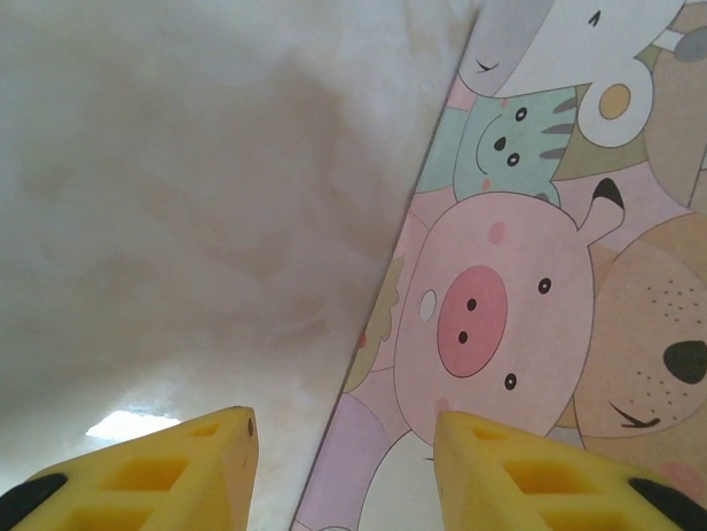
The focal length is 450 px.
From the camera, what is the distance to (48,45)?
0.09 meters

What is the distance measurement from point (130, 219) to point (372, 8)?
0.293ft

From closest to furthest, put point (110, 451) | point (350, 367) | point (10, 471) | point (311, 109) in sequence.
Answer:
point (110, 451) → point (10, 471) → point (311, 109) → point (350, 367)

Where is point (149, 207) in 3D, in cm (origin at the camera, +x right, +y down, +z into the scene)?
(-4.8, -1.4, 10.5)

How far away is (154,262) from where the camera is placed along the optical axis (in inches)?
4.21

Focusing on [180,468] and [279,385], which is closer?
[180,468]

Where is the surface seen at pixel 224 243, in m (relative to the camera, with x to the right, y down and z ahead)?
(-0.033, -0.006, 0.116)

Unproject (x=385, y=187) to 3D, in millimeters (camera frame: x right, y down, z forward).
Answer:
(10, -24, 141)

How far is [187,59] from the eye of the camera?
0.10 m

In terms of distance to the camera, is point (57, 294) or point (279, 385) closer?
point (57, 294)

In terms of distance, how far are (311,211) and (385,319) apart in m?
0.04

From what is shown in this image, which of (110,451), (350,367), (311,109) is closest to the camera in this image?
(110,451)

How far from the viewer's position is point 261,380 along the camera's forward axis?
0.13 m

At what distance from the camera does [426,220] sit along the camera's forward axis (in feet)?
0.45

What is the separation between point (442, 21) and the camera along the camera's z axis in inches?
5.65

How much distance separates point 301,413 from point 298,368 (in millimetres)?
15

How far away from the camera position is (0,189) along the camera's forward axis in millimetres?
88

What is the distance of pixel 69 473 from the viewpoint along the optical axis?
6.4 centimetres

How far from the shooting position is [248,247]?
0.12 meters

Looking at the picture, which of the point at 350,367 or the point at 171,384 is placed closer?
the point at 171,384

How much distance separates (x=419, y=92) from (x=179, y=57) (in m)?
0.07
